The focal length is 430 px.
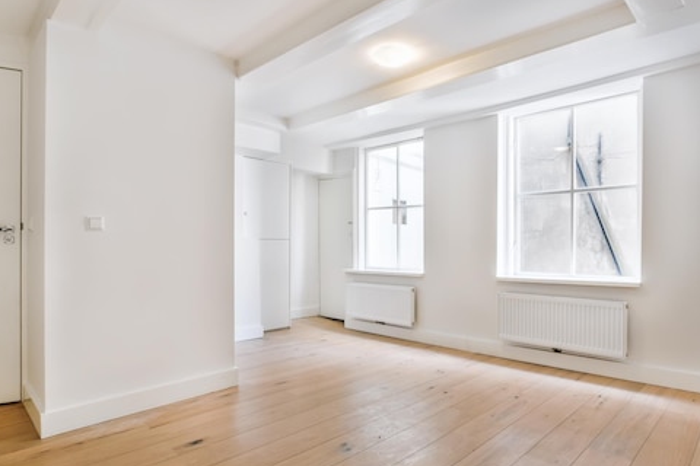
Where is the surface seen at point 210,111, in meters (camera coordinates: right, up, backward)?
(-1.02, 0.90, -3.34)

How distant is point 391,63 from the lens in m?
3.47

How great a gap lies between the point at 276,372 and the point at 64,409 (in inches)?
59.4

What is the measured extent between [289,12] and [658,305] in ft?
11.1

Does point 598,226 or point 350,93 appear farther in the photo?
point 350,93

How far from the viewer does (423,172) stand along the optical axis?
4.93 m

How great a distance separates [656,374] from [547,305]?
0.97m

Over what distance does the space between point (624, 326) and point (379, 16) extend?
9.66 ft

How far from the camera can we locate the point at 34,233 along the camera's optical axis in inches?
119

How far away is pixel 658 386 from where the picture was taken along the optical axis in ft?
10.1

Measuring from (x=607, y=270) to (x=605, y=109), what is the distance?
1419mm

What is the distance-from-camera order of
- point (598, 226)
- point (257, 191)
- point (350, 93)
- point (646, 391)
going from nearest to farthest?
point (646, 391) < point (598, 226) < point (350, 93) < point (257, 191)

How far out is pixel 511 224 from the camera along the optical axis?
13.9ft

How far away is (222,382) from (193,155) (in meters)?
1.70

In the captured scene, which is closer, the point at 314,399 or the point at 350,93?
the point at 314,399

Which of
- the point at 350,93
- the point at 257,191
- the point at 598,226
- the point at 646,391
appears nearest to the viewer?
the point at 646,391

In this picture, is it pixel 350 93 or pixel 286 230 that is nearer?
pixel 350 93

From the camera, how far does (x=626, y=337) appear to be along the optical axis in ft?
10.7

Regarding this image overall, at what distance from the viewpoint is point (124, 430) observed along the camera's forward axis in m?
2.67

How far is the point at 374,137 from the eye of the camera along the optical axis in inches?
214

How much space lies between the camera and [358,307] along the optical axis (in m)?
5.52

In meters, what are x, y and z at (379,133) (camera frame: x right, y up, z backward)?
(0.38, 1.22, -5.28)

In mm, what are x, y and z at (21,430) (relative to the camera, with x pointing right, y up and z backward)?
(-1924, -1170, -2740)
